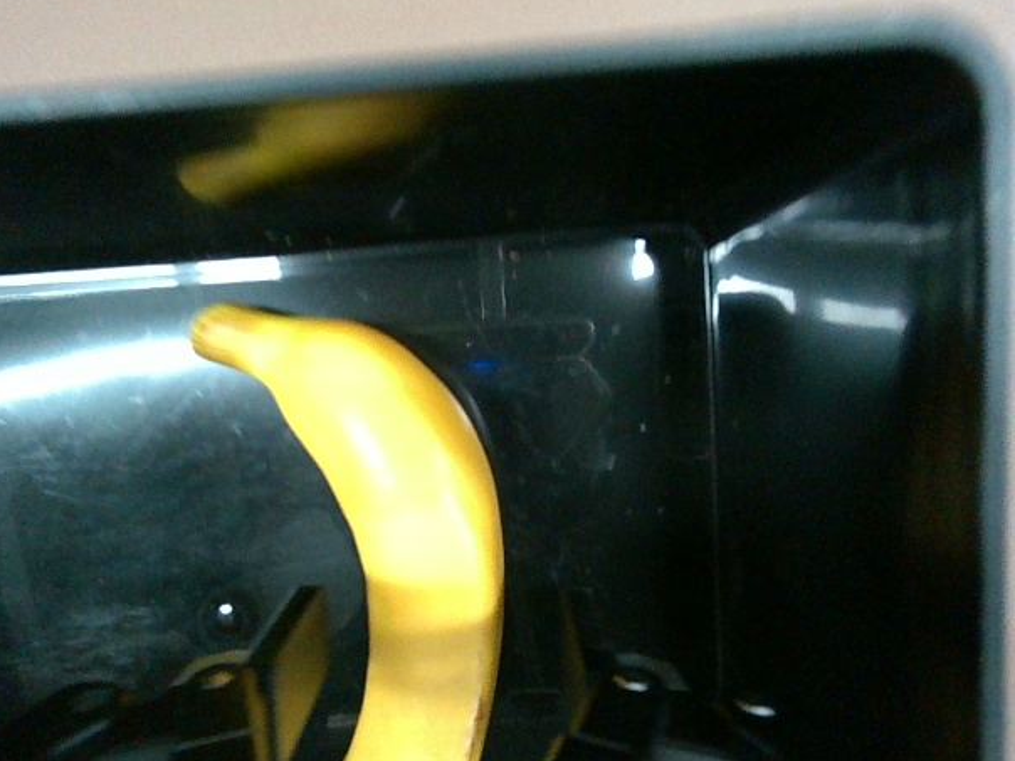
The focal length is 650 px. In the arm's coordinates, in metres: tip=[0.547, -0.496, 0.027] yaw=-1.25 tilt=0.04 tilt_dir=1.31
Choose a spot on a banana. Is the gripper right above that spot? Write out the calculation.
Banana: at (389, 437)
Spot straight below the gripper: (441, 641)
Error right in the image ≈ -0.010 m
Error up in the image ≈ 0.053 m
Image right, in the arm's axes = (cos(yaw), sin(yaw)) = (cos(-1.25), sin(-1.25)) = (0.315, -0.949)
Image up, in the arm's axes = (-sin(yaw), cos(yaw)) = (0.949, 0.315)
Move = error right * image right + error up * image up = -0.010 * (0.315, -0.949) + 0.053 * (0.949, 0.315) = (0.047, 0.026) m
New position = tip + move = (0.547, -0.496) + (0.047, 0.026) = (0.594, -0.470) m
Distance to move = sqrt(0.047^2 + 0.026^2) = 0.054 m
Lined up (within 0.02 m)? 0.054 >= 0.02, so no
